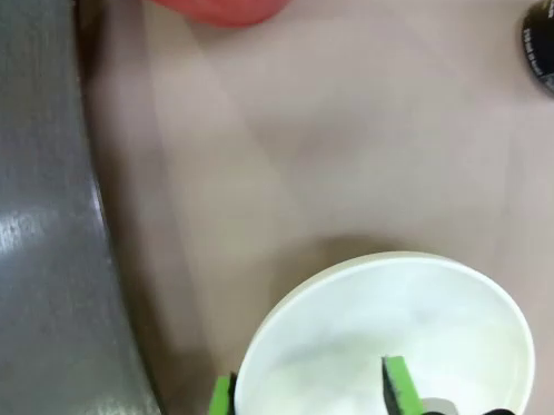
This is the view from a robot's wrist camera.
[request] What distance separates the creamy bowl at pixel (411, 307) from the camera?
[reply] about 136 mm
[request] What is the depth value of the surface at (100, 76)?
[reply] about 164 mm
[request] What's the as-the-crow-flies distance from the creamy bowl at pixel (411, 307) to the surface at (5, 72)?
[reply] about 211 mm
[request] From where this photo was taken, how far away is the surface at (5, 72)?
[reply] about 161 mm
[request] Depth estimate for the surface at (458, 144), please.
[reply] about 161 mm
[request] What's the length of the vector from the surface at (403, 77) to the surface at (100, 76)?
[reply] about 132 mm
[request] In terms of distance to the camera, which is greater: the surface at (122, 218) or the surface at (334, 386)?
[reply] the surface at (122, 218)
